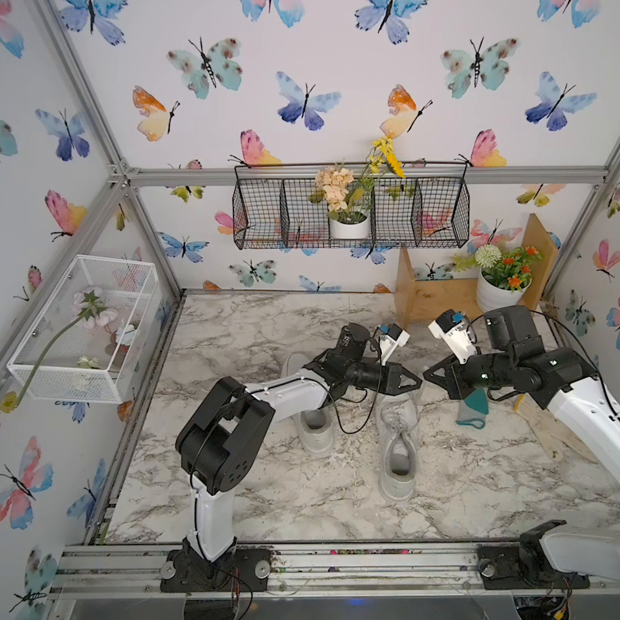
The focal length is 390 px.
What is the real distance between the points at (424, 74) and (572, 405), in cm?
71.4
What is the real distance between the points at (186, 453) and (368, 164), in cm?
67.5
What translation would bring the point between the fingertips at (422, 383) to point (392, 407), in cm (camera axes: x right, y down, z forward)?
-5.7, 6.5, 6.2
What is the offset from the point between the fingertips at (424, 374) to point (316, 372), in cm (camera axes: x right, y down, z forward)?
-20.7, -1.0, -4.8
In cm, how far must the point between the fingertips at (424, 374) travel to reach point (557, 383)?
27.5
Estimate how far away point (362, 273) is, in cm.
116.7
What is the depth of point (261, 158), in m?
0.951
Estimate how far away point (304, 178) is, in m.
0.943
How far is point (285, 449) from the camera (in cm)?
91.0
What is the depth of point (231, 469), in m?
0.494
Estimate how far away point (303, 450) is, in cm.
90.3
